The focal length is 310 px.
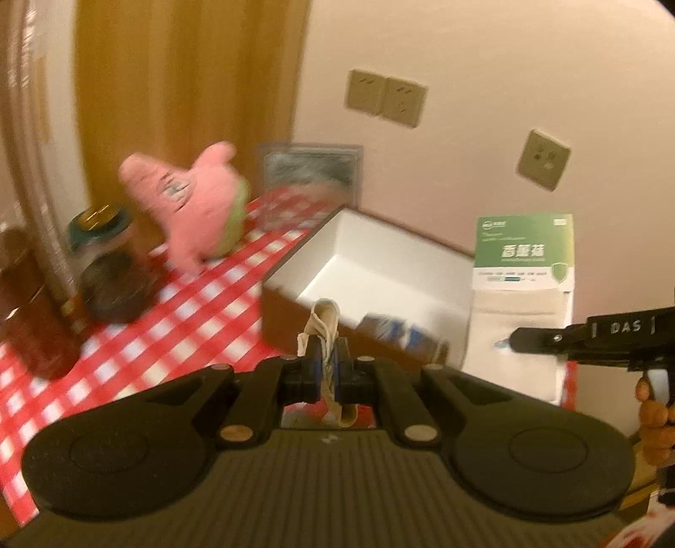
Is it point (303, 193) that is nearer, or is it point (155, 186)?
point (155, 186)

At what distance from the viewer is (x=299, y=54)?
60.0 cm

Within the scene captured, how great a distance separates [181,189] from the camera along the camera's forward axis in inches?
17.58

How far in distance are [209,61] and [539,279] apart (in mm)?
568

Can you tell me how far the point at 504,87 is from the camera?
1.401ft

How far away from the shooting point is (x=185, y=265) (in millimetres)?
478

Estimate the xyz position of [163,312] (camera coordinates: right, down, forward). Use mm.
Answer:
(-252, 67, 432)

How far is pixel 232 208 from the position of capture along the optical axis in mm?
492

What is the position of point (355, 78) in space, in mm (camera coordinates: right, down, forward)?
(55, -397, 574)

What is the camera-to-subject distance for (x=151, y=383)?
34.0 centimetres

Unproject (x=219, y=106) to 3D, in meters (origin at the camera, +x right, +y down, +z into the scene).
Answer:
(-0.205, -0.302, 0.507)

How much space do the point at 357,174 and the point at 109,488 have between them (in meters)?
0.659

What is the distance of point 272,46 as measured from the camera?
20.68 inches

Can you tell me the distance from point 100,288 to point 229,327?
198 mm

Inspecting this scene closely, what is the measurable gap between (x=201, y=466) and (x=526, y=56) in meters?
0.635

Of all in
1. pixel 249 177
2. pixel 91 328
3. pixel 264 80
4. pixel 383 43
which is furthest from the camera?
pixel 249 177

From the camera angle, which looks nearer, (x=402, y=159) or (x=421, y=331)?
(x=421, y=331)

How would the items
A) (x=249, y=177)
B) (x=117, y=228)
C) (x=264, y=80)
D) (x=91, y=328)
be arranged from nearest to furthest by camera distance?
(x=117, y=228)
(x=91, y=328)
(x=264, y=80)
(x=249, y=177)

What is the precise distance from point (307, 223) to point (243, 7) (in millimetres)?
466

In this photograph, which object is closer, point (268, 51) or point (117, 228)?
point (117, 228)

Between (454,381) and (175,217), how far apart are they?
0.470 m

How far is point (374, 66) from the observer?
543mm

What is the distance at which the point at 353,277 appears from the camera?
1.847ft
